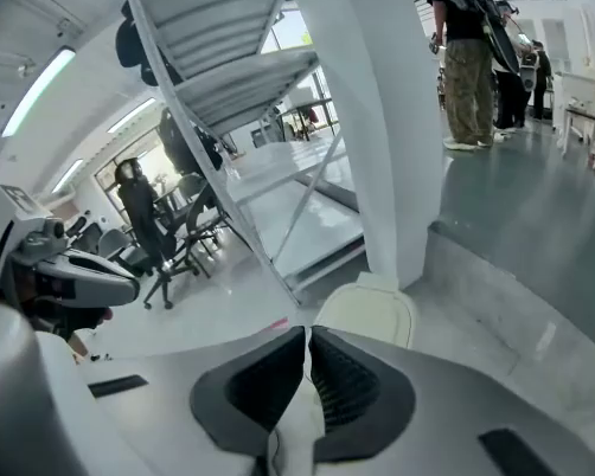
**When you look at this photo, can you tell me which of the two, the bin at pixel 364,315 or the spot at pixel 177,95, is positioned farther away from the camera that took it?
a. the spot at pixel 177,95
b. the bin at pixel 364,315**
a. the spot at pixel 177,95

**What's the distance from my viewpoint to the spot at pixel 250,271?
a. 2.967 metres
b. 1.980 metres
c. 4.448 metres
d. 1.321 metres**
d. 1.321 metres

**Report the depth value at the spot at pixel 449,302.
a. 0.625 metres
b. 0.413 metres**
a. 0.625 metres

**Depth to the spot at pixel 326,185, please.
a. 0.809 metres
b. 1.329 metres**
b. 1.329 metres

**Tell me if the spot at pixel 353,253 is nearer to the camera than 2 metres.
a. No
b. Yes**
b. Yes

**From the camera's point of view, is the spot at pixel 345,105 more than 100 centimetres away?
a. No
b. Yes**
a. No

